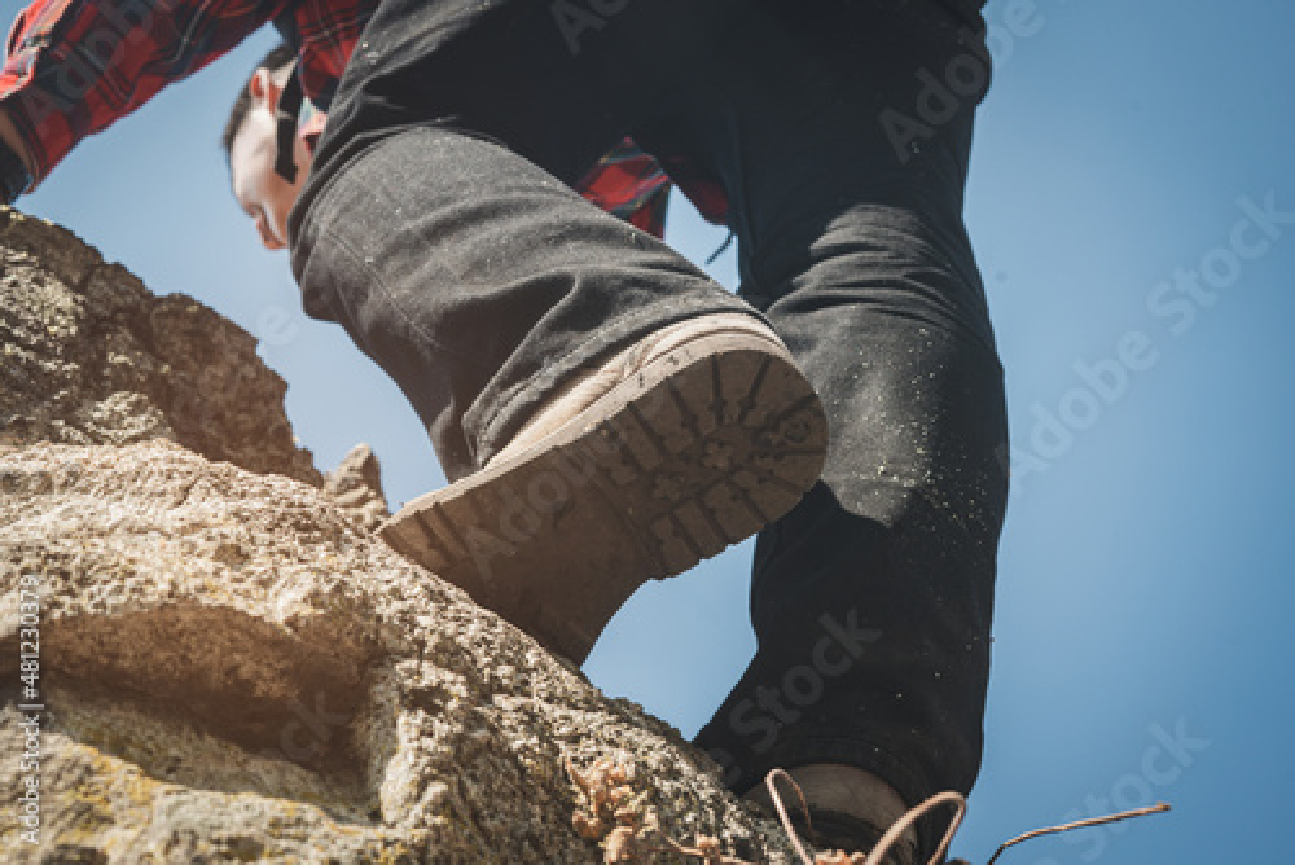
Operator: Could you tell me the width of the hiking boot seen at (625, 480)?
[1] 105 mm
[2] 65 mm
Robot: 1
